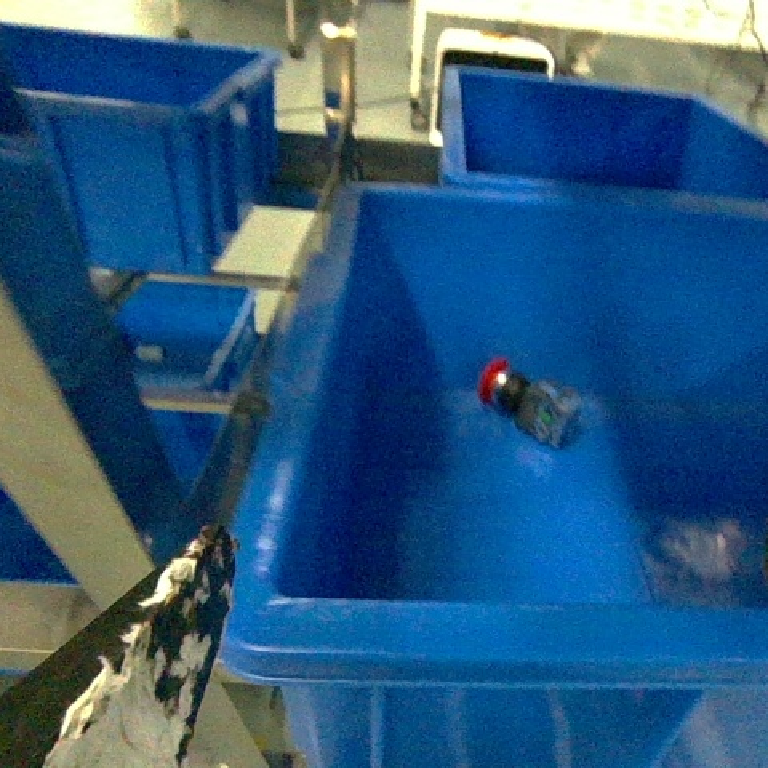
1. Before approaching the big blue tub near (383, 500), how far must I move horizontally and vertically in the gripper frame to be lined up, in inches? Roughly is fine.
Move the gripper 2 inches left and 8 inches down.
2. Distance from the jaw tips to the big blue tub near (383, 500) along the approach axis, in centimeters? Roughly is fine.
It's 26 centimeters.
